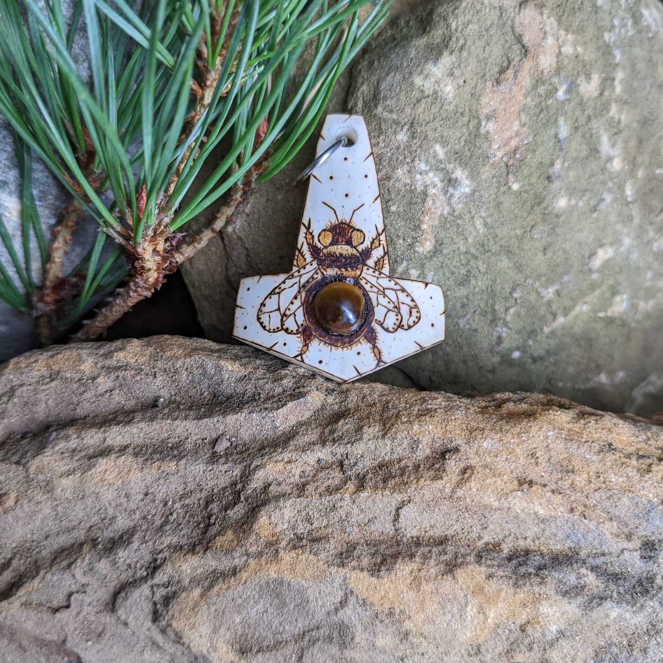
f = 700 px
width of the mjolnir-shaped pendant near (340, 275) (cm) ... 3.7
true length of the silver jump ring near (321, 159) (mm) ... 13
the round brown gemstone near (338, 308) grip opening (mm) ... 10
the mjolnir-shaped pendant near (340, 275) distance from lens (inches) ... 5.2
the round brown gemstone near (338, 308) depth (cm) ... 12.8
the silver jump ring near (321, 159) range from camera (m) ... 0.130
